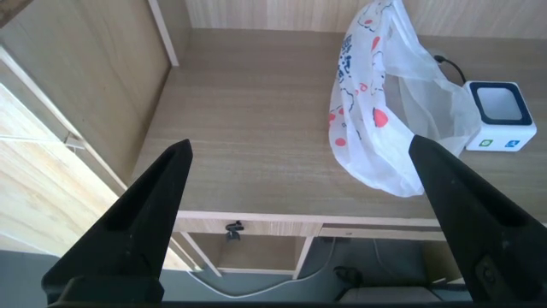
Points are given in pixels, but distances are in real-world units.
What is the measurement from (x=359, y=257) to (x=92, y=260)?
115.8 cm

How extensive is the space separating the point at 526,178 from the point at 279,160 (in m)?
0.423

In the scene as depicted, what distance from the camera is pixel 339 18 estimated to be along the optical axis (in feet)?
2.165

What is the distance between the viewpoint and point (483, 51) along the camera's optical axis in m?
0.668

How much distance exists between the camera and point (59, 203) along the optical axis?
53.5cm

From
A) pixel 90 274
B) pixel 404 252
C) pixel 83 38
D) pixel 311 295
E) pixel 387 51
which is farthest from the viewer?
pixel 404 252

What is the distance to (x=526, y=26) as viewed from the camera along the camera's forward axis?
2.207 ft

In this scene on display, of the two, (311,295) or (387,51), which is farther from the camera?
(311,295)

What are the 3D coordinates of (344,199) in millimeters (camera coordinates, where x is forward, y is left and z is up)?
(442, -110, -63)

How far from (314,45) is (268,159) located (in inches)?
13.42

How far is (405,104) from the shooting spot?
1.794 ft

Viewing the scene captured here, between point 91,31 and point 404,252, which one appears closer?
point 91,31

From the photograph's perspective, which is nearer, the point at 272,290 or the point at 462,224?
the point at 462,224

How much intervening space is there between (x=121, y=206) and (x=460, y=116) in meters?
0.546

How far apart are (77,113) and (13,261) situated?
1181mm

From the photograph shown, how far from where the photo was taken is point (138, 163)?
0.470 m

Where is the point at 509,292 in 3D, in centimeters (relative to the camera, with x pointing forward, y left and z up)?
(7.4, -6.2, -3.5)

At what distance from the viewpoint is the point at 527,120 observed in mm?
471

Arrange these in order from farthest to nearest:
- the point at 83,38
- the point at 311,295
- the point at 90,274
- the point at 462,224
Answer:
the point at 311,295
the point at 83,38
the point at 462,224
the point at 90,274

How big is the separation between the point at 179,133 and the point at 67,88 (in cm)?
18.7

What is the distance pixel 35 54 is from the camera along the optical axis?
0.296 m

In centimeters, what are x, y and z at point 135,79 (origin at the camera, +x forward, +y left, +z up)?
(48.8, 24.1, 13.9)

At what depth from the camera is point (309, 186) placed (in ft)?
1.487
